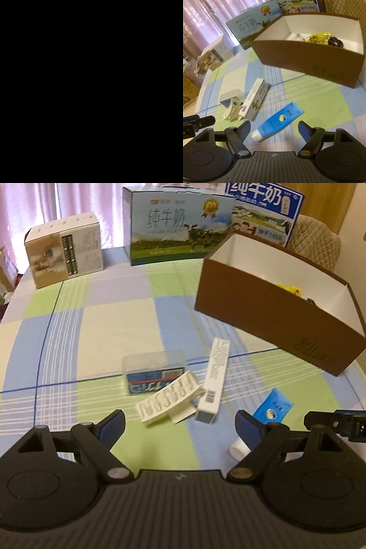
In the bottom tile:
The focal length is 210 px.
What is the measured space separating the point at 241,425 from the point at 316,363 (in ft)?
1.101

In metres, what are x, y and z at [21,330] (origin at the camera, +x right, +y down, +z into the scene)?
(-0.331, -0.072, 0.331)

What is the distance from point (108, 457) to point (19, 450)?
0.042m

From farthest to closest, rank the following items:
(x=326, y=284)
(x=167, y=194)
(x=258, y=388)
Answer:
(x=326, y=284) > (x=167, y=194) > (x=258, y=388)

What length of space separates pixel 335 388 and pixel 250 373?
0.200 metres

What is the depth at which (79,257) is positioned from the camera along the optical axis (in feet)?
1.325

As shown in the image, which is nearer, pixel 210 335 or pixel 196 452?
pixel 196 452

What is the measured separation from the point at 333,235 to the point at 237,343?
0.832 metres

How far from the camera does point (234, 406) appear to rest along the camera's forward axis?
30.5 centimetres

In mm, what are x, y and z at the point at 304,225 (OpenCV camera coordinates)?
(470, -535, 569)

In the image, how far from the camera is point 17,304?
36.8 cm

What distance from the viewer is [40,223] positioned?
890mm

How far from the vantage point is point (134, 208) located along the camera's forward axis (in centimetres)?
36.0

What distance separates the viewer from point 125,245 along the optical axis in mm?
504

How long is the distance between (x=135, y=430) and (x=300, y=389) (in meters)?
0.286

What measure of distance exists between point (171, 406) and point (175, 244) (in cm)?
43.7

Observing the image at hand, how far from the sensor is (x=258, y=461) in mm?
67

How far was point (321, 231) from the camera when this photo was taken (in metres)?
0.600

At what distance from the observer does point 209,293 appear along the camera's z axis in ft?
1.202

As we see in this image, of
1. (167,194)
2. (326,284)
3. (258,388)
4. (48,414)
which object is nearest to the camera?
(48,414)

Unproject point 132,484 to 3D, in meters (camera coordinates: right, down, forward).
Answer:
(-0.015, 0.036, 0.055)

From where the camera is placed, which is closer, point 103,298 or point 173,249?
point 103,298

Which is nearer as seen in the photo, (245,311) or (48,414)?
(48,414)
